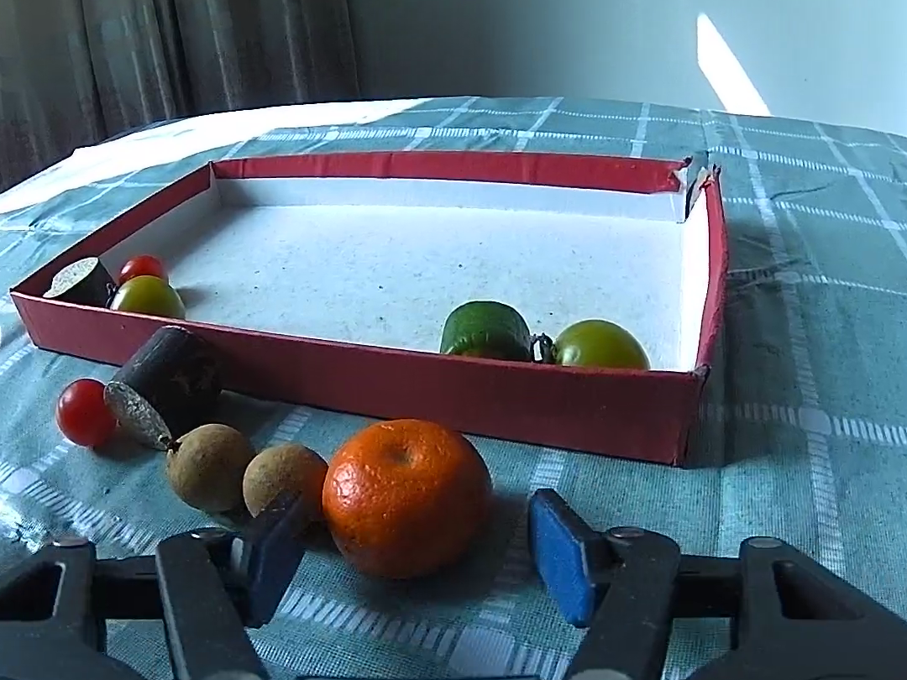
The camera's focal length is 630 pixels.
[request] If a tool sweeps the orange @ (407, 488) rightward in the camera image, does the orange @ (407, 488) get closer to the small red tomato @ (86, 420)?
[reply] no
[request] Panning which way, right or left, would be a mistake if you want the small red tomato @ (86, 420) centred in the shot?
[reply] right
